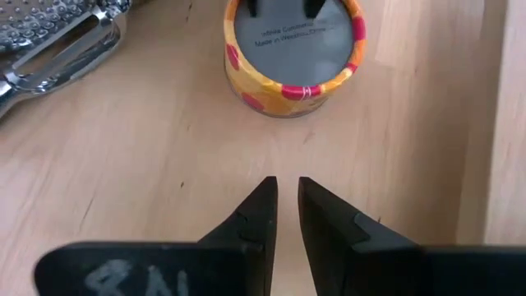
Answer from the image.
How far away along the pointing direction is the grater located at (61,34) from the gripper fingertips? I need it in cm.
3.7 centimeters.
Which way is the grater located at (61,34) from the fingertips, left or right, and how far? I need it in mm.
Left: 103 millimeters.
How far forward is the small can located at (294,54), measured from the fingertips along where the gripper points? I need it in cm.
1.7 centimeters.
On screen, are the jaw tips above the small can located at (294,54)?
No.
